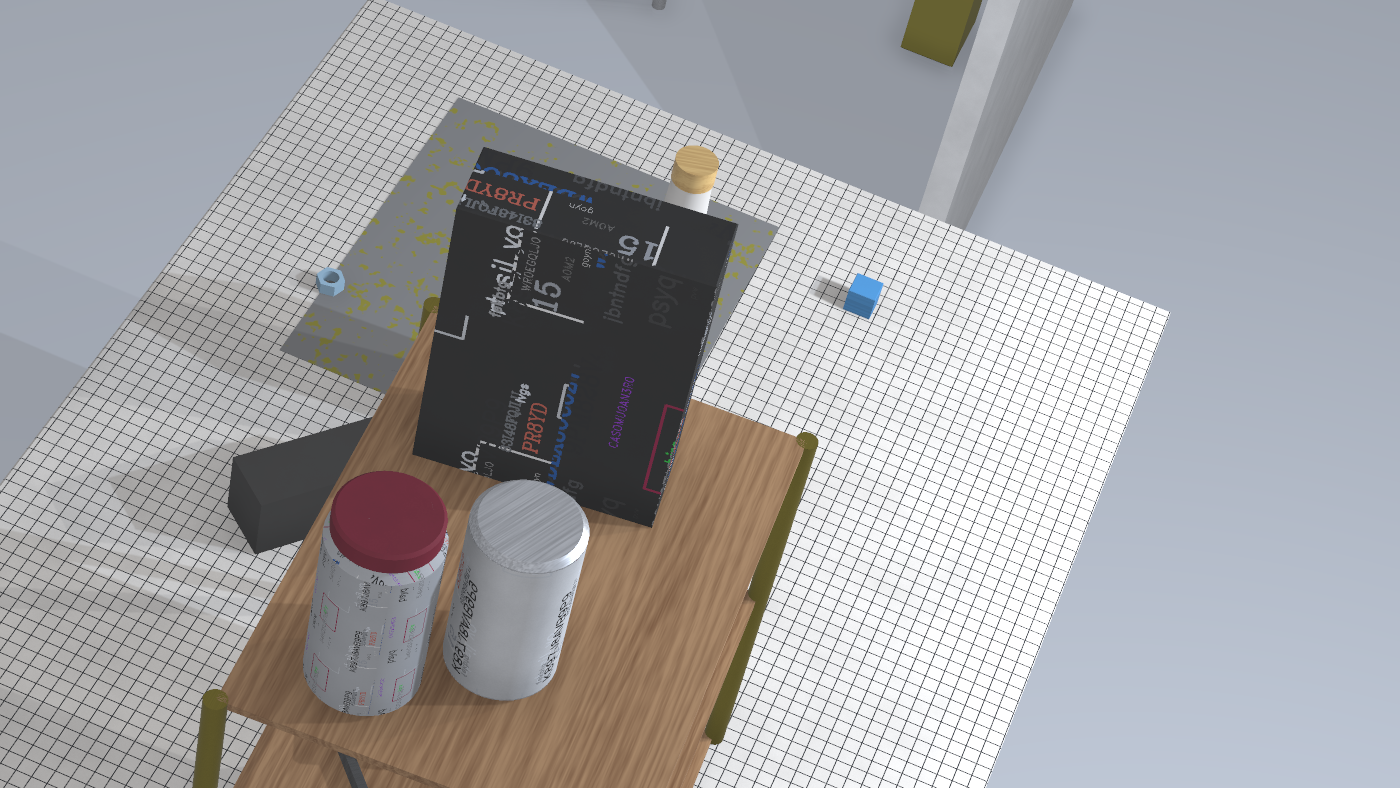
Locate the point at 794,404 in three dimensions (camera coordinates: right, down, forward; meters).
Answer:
(0.073, 0.008, 2.383)

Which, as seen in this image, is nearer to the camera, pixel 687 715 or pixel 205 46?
pixel 687 715

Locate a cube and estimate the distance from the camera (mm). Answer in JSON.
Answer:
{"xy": [863, 296], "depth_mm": 2447}

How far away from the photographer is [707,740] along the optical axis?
2142 millimetres

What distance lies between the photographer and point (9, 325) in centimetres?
351.7

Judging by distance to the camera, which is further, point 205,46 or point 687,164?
point 205,46

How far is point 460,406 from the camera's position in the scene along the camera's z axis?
182.1 centimetres

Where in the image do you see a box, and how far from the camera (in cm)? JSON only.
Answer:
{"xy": [569, 334], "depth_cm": 175.9}

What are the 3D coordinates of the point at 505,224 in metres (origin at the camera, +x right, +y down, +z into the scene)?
(-0.107, -0.093, 1.711)

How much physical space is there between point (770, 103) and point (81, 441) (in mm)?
1918

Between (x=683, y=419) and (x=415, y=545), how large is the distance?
25.0 centimetres

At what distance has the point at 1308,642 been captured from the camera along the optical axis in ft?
11.679

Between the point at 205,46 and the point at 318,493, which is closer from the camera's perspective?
the point at 318,493

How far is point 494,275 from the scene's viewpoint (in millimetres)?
1740

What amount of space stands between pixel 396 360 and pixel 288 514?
0.678ft

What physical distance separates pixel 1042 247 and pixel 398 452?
2.171 m

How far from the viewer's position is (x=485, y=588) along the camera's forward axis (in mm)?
1682

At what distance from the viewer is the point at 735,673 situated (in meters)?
2.089

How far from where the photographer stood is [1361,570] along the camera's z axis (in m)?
3.653
